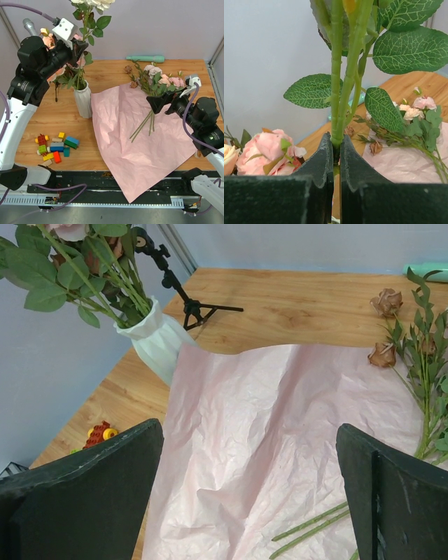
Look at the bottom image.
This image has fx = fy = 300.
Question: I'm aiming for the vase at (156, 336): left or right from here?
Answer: left

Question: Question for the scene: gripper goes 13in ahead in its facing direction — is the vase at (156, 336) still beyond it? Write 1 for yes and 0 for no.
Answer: 0

